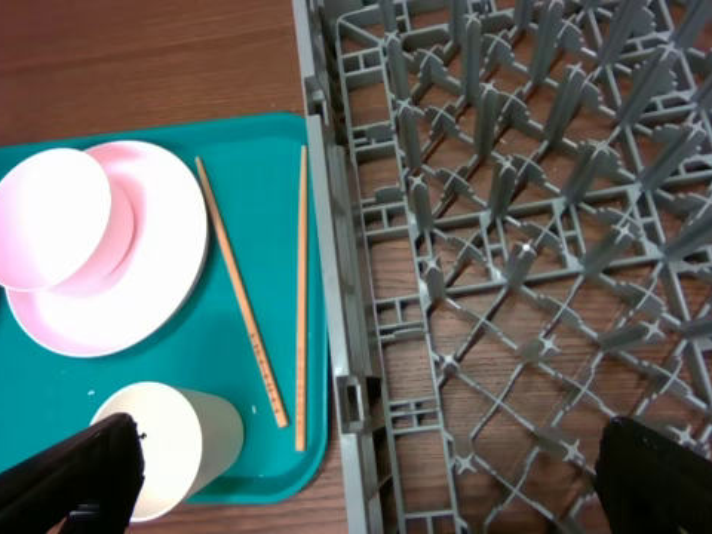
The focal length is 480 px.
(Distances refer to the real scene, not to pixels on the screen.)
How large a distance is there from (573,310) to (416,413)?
13.0 cm

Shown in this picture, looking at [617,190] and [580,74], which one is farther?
[617,190]

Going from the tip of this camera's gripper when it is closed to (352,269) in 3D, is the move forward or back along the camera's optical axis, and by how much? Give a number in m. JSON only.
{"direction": "forward", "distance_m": 0.213}

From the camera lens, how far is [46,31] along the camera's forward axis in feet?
1.688

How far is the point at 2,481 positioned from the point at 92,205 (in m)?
0.407

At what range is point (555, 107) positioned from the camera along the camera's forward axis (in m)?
0.315

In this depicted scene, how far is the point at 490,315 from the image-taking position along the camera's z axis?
33.3 cm

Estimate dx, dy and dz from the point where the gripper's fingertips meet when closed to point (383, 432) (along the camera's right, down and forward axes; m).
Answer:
(0.017, 0.078, 0.231)

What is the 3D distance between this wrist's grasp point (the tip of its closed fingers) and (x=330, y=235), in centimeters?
19.0

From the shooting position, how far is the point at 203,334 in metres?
0.384

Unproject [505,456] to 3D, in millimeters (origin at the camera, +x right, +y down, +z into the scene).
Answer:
(98, 124, 313)

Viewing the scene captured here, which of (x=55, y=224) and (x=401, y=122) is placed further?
(x=55, y=224)

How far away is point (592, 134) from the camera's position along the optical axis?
1.169 feet

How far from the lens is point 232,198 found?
0.411 metres

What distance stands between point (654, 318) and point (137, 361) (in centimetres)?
38.4

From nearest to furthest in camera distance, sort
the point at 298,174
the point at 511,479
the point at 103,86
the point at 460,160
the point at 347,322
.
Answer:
the point at 347,322, the point at 511,479, the point at 460,160, the point at 298,174, the point at 103,86

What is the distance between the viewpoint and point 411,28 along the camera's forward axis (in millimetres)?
410

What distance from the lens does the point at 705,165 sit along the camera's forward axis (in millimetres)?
327

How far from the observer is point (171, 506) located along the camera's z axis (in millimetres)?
274

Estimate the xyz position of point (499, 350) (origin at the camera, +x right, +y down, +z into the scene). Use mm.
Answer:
(100, 58, 332)

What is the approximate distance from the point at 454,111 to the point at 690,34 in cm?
17.3

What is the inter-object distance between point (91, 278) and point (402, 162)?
0.263 m

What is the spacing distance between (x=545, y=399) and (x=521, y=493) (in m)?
0.061

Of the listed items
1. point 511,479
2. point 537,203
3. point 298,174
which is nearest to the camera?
point 511,479

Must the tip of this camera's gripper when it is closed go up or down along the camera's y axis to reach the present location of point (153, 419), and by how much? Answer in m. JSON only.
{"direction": "down", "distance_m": 0.055}

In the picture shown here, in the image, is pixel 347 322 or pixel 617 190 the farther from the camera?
pixel 617 190

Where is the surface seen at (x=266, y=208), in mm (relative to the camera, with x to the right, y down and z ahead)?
(-74, -49, 401)
